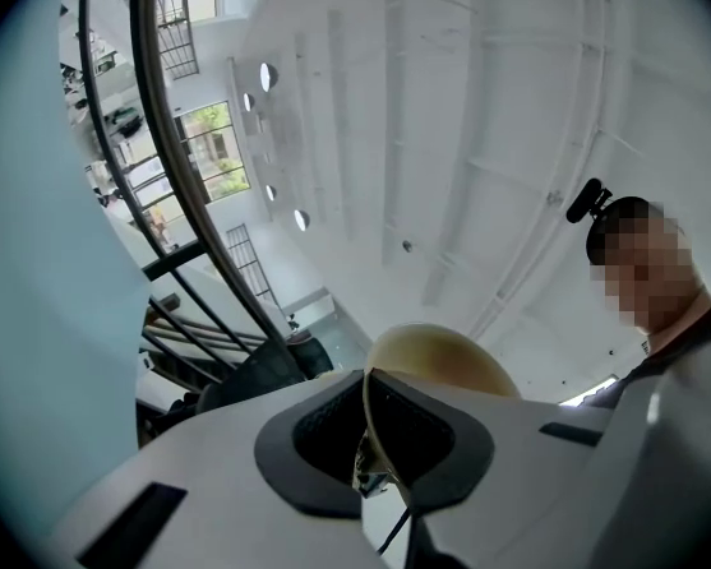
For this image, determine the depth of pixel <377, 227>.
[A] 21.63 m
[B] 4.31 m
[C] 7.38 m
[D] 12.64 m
[B]
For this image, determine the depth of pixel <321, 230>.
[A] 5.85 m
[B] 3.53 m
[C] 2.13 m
[A]
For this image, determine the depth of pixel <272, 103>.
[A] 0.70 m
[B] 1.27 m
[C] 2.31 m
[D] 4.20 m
[D]
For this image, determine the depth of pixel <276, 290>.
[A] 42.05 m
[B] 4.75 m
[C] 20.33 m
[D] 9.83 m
[B]
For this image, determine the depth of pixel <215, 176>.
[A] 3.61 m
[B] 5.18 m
[B]
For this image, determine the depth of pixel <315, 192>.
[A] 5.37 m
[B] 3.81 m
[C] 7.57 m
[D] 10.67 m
[A]
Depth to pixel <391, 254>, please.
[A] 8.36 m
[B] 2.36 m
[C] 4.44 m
[C]
